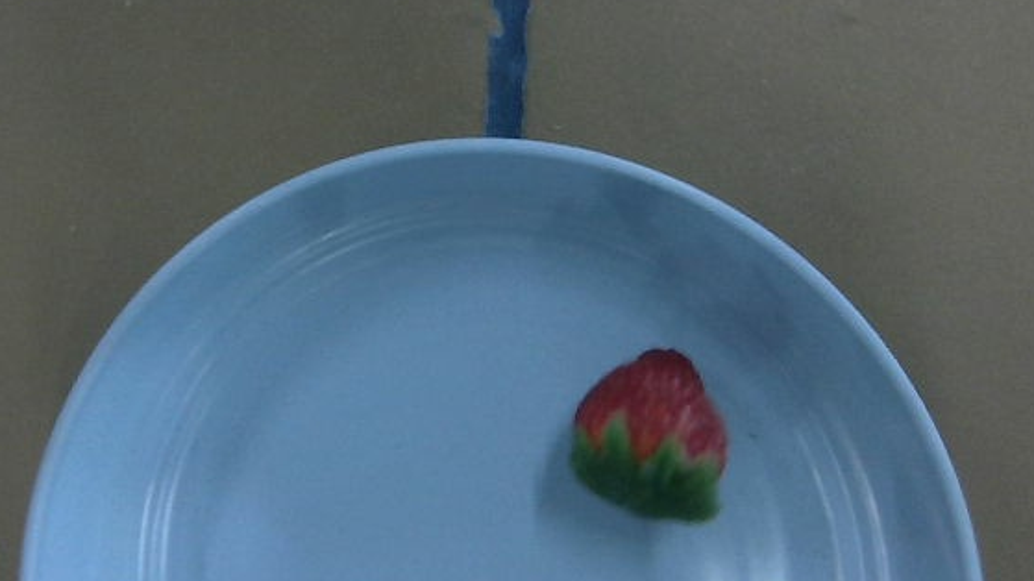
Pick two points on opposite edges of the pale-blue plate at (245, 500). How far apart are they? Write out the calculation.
Physical size ≈ 18.1 cm
Edge pixels: (61, 413), (927, 413)
Size in pixels = 927 − 61 = 866 px
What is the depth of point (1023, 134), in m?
0.194
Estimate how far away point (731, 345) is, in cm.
19.1
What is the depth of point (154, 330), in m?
0.191
